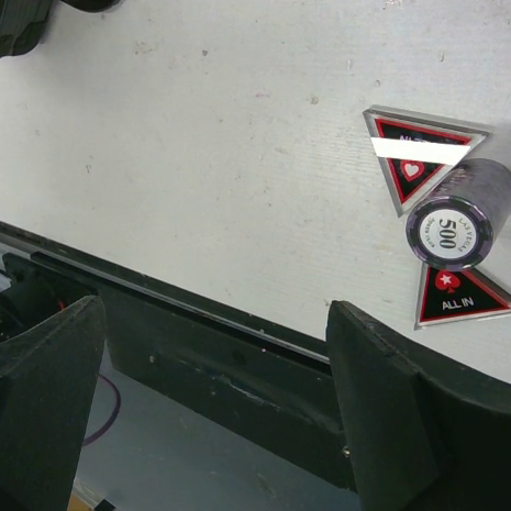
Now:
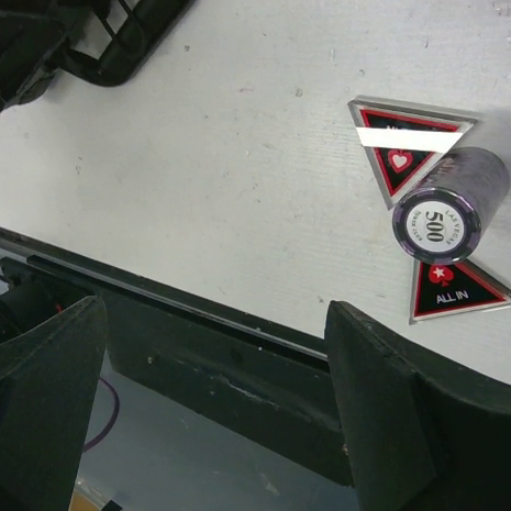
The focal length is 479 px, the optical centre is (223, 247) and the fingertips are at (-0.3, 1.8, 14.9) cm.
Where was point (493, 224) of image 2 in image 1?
[502, 234]
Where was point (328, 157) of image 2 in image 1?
[340, 164]
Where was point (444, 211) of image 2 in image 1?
[457, 219]
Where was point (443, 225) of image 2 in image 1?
[456, 233]
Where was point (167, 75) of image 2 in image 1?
[184, 77]
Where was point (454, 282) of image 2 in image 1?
[460, 290]
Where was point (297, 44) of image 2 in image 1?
[315, 53]
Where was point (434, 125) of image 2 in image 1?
[447, 137]
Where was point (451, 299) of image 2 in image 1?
[456, 306]
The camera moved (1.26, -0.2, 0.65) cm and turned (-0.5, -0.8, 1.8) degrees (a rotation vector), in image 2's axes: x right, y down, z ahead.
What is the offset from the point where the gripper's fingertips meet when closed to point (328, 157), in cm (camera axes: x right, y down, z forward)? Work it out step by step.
Same point in image 1: (340, 164)
Lens distortion: small
Without the rotation = (340, 164) rotated by (0.5, 0.8, -1.8) degrees = (345, 156)
Disparity in x = 345 − 328 = 17 px
Pixels from centre = 345 − 223 = 122 px
Depth = (focal length × move right − pixels from centre × move ahead) / disparity = (479 × 1.26 − 122 × 0.65) / 17 = (603.54 − 79.3) / 17 = 524.24 / 17 = 30.8 cm
Right of the camera = (x − centre x) × depth / focal length = (328 − 223) × 30.8 / 479 = 6.8 cm
Down from the camera = (y − centre y) × depth / focal length = (157 − 247) × 30.8 / 479 = -5.8 cm
Offset = (right, down, depth) − fingertips = (6.8, -5.8, 30.8) − (-0.3, 1.8, 14.9) = (7.1, -7.6, 15.9) cm
Would the fingertips close on that exact spot? no
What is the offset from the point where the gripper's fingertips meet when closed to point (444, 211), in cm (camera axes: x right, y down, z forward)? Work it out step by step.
Same point in image 1: (457, 219)
Lens distortion: small
Without the rotation = (457, 219) rotated by (0.5, 0.8, -1.8) degrees = (464, 207)
Disparity in x = 464 − 444 = 20 px
Pixels from centre = 464 − 223 = 241 px
Depth = (focal length × move right − pixels from centre × move ahead) / disparity = (479 × 1.26 − 241 × 0.65) / 20 = (603.54 − 156.65) / 20 = 446.89 / 20 = 22.3 cm
Right of the camera = (x − centre x) × depth / focal length = (444 − 223) × 22.3 / 479 = 10.3 cm
Down from the camera = (y − centre y) × depth / focal length = (211 − 247) × 22.3 / 479 = -1.7 cm
Offset = (right, down, depth) − fingertips = (10.3, -1.7, 22.3) − (-0.3, 1.8, 14.9) = (10.6, -3.5, 7.4) cm
Would the fingertips close on that exact spot? no
